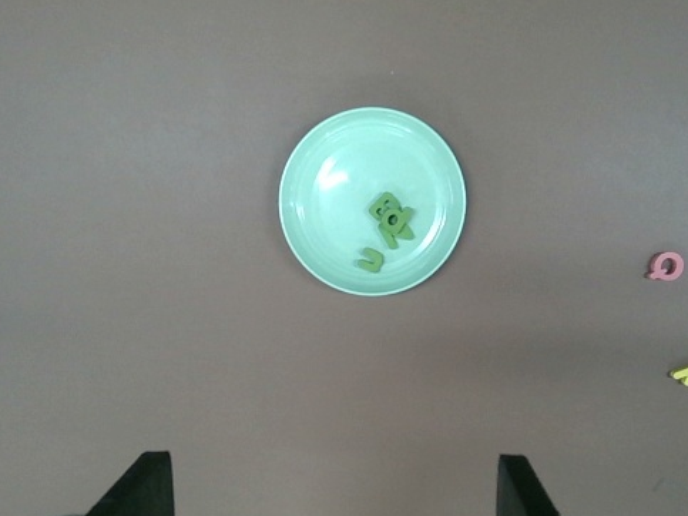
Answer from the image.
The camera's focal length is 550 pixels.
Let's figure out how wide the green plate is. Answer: 19.8 centimetres
